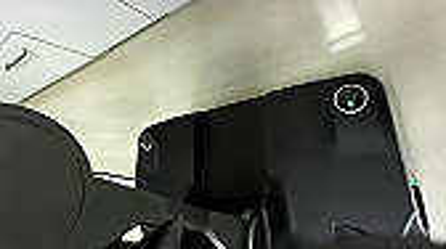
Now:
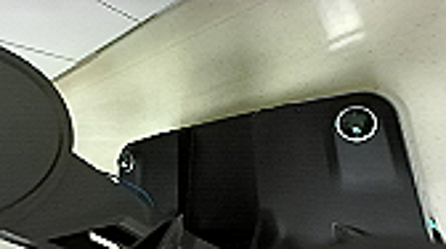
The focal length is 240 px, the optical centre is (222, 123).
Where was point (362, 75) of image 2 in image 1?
[358, 67]
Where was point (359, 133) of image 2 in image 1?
[353, 106]
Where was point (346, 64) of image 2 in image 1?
[344, 58]
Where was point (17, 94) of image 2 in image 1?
moved
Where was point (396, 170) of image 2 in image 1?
[383, 136]
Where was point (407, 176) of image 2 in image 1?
[391, 140]
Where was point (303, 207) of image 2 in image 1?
[306, 171]
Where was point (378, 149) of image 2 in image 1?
[368, 119]
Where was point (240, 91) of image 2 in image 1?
[247, 83]
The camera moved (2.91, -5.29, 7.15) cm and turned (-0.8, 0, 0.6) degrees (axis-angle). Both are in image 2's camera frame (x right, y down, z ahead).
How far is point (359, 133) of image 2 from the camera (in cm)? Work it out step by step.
Same point in image 1: (353, 106)
Lens distortion: small
With the camera's turn undone = (353, 106) rotated by (0.8, 0, -0.6) degrees = (353, 101)
Disparity in y = 101 - 133 = -32 px
Pixels from centre = 101 - 123 = -22 px
Depth = (focal length * move down - pixels from centre * move ahead) / disparity = (240 * (-5.29) - (-22) * 7.15) / (-32) = (-1269.6 - (-157.3)) / (-32) = -1112.3 / (-32) = 34.8 cm
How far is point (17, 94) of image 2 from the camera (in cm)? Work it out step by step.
Same point in image 1: it moved, so can't triangulate
Depth ≈ 20.2 cm
